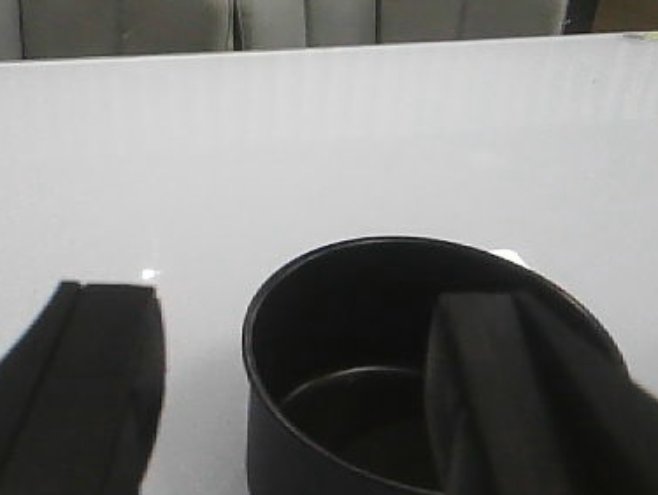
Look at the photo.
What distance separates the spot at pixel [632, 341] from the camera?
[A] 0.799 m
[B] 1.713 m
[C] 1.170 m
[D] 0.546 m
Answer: D
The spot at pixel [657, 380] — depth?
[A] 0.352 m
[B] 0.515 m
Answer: B
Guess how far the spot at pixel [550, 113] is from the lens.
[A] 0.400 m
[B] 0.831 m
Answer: B
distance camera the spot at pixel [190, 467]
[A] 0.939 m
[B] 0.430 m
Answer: B
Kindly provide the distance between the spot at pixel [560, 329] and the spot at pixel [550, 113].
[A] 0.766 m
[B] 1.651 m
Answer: A
